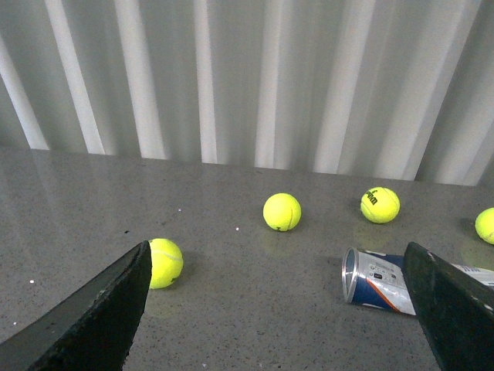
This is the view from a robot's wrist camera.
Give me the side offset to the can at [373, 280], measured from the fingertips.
I'd say 15.6cm right.

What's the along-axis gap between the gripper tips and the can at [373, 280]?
Roughly 21.0cm ahead of the tips.

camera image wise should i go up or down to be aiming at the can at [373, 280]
Looks like down.

